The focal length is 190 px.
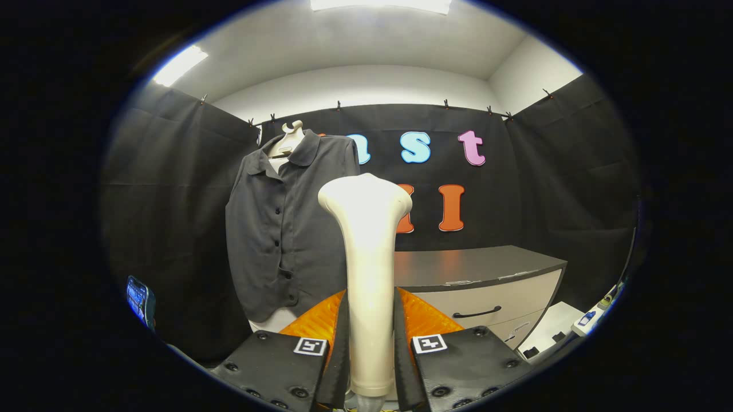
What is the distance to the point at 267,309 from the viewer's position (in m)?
0.44

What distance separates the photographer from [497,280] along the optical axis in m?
0.33

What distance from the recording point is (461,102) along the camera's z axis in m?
1.26

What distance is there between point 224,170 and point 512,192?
195.9 cm

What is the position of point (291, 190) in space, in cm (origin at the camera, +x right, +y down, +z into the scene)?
(-22.3, -7.4, 48.6)

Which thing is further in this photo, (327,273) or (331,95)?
(331,95)

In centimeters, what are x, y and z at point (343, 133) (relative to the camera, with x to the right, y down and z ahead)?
(-19.6, -63.6, 118.5)

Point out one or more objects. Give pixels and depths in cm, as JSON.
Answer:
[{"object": "dark shirt", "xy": [286, 229], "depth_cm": 46.8}, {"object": "garment steamer", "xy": [366, 274], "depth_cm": 12.4}, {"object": "cabinet", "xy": [488, 291], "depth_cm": 33.5}]

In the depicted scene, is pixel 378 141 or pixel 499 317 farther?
pixel 378 141

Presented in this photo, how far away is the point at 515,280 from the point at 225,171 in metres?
1.50

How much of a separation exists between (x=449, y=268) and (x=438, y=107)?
4.366 ft

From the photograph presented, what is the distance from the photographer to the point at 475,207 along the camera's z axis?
1.09 metres

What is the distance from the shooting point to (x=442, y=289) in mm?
343

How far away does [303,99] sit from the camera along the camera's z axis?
134.8 cm

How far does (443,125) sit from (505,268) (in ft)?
3.82

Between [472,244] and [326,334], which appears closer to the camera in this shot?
[326,334]

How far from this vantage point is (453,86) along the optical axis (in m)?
1.29

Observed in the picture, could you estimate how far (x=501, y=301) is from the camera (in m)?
0.33
